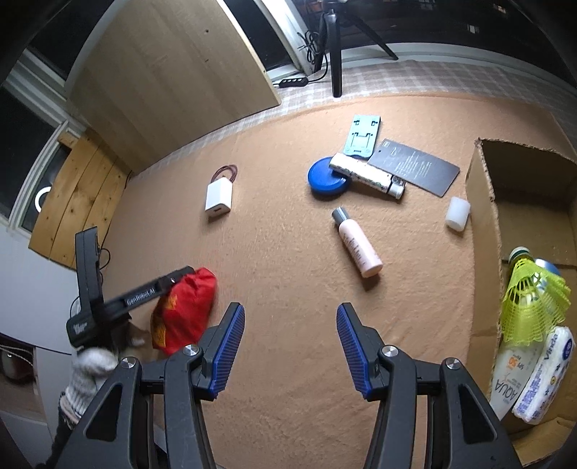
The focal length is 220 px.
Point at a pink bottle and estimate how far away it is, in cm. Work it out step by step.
Location: (356, 245)
Edges: (345, 248), (366, 236)
Span in the image = √((366 - 345)² + (248 - 236)²) = 24 px
Actual span ≈ 2.2 cm
Distance from the camera = focal length · actual span / span in the image = 220 · 2.2 / 24 = 20.2 cm
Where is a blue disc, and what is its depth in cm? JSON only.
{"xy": [324, 179], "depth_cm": 24.4}
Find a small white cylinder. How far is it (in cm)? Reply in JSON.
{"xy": [457, 213], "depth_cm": 17.2}
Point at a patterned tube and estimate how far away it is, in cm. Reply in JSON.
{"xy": [367, 175], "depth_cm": 21.7}
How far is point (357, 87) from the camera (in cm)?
31.2
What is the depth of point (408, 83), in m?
0.271
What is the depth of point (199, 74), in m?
0.319
